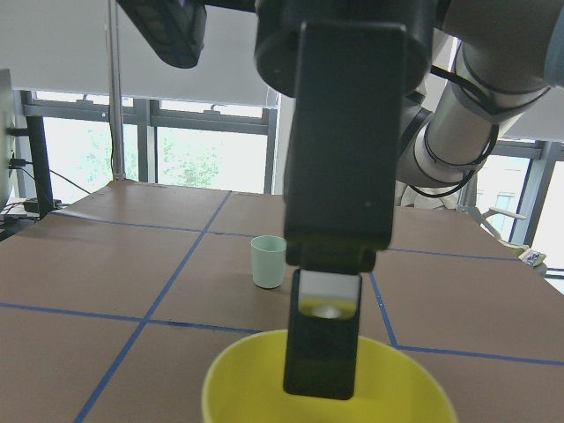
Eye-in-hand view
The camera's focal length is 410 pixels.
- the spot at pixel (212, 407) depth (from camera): 14 cm
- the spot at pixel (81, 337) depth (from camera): 60 cm
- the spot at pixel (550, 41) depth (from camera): 25 cm
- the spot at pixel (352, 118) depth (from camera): 12 cm
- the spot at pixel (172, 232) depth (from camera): 101 cm
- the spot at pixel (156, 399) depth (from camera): 50 cm
